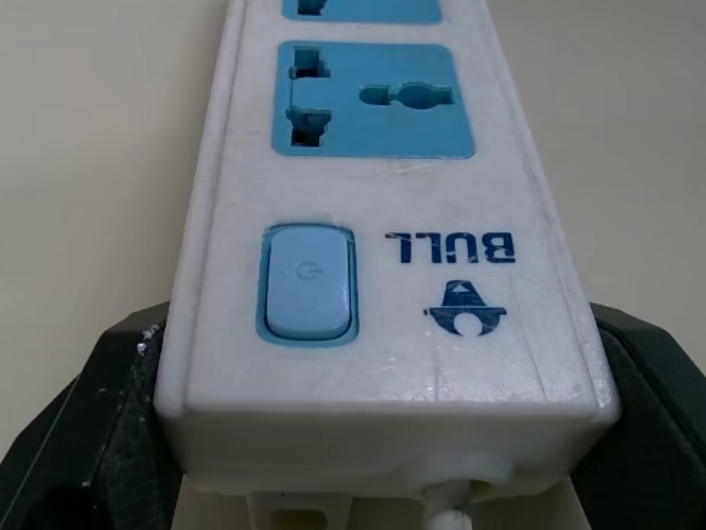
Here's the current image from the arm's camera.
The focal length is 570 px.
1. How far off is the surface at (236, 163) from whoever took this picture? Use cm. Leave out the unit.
8.8
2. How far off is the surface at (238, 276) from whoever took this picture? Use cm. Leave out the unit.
7.4
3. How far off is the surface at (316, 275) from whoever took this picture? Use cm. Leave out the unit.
7.5
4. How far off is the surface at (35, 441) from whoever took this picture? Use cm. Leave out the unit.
6.0
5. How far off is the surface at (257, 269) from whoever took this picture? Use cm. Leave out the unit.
7.5
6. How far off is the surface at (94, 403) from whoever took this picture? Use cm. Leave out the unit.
6.2
